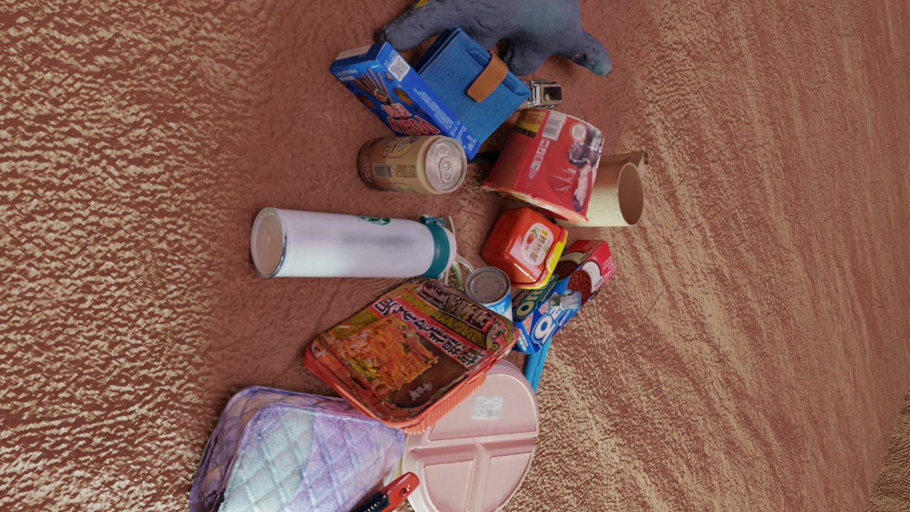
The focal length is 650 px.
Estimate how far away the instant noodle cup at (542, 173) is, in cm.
80.1
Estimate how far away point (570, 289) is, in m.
0.89
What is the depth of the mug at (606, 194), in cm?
90.0
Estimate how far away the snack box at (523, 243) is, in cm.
84.3
